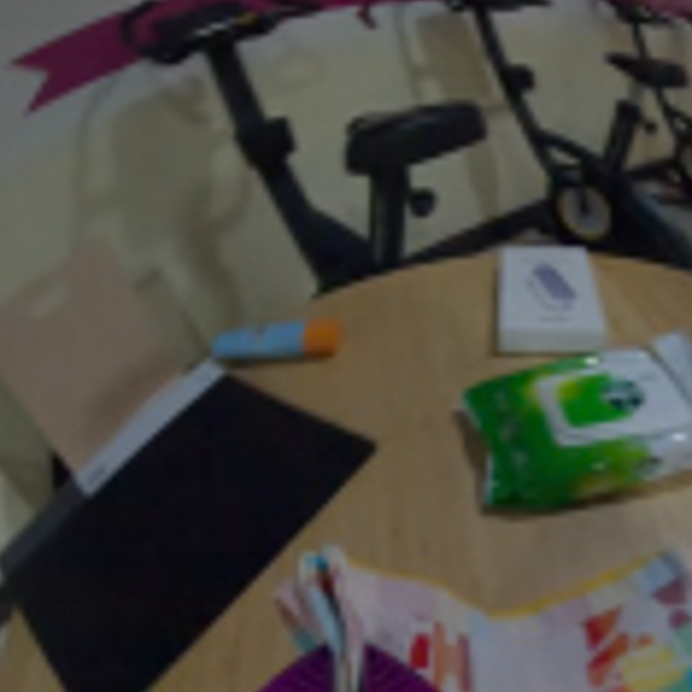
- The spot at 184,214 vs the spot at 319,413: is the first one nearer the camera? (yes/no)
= No
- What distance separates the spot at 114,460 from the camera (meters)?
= 0.47
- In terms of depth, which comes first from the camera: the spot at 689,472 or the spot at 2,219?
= spot at 689,472
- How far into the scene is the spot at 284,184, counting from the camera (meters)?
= 1.40
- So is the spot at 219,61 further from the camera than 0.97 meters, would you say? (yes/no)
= Yes
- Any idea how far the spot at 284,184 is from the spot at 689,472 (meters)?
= 1.28
